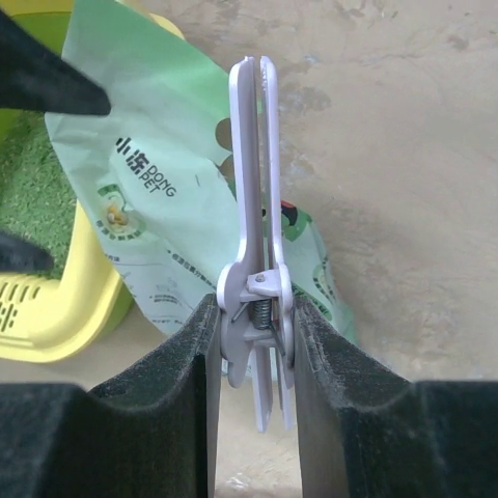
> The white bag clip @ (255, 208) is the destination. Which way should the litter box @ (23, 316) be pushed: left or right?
Right
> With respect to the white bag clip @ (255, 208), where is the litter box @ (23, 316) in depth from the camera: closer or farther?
Farther
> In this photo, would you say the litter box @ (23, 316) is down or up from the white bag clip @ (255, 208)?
Down
